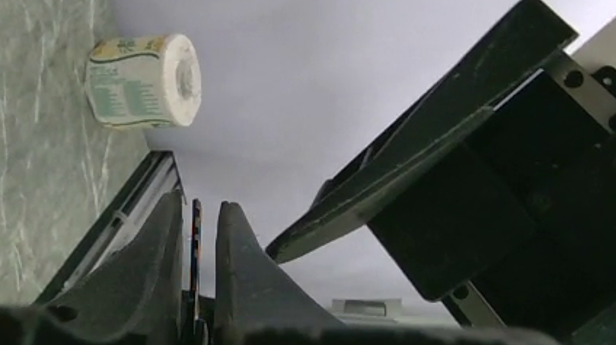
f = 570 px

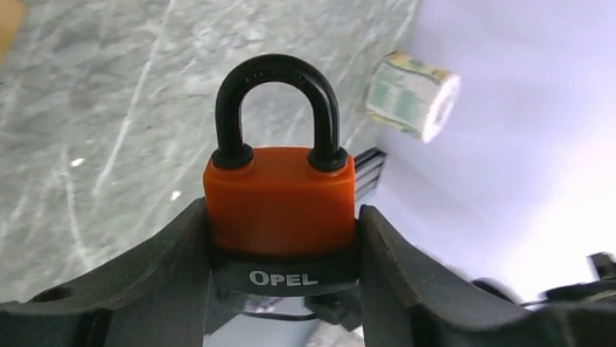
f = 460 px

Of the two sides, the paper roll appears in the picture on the right.
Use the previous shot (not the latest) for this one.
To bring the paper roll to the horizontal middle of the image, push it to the right.
